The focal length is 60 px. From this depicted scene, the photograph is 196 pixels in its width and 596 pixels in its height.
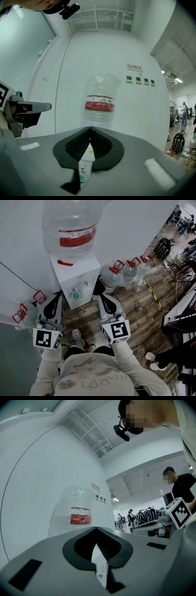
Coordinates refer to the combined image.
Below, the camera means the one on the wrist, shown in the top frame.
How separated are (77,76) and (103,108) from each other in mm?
575

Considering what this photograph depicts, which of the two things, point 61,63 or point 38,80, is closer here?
point 38,80

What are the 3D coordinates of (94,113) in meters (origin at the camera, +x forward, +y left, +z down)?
(0.364, 0.022, 0.102)

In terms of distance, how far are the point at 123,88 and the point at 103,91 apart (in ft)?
1.318

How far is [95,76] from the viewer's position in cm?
41.3

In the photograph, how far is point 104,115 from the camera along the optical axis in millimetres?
371

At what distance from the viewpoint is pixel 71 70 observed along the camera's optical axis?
28.44 inches

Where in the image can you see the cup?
(82, 178)

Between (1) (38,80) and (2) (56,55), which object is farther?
(2) (56,55)

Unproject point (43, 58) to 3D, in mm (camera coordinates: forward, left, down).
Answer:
(515, 783, -598)

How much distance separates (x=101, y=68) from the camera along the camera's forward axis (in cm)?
73.3

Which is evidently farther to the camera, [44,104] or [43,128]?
[43,128]

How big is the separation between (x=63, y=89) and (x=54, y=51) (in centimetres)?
80.8

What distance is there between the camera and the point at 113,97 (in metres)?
0.419

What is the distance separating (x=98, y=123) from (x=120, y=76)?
629 millimetres

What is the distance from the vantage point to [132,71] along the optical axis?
0.735 metres

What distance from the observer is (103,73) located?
413 mm

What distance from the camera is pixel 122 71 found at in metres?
0.731
